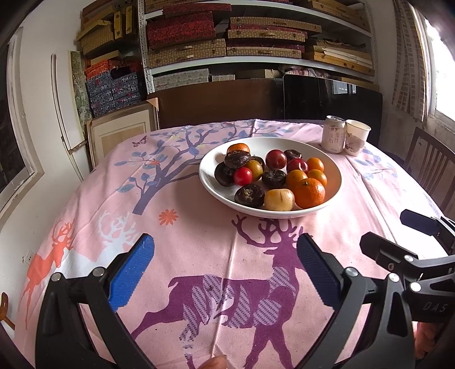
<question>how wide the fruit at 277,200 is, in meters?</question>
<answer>About 0.027 m</answer>
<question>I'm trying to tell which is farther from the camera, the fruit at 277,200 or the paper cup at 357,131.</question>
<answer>The paper cup</answer>
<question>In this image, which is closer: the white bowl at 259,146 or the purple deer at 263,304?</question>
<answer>The purple deer</answer>
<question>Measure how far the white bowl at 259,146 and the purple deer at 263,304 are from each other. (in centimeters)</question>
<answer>About 32.7 cm</answer>
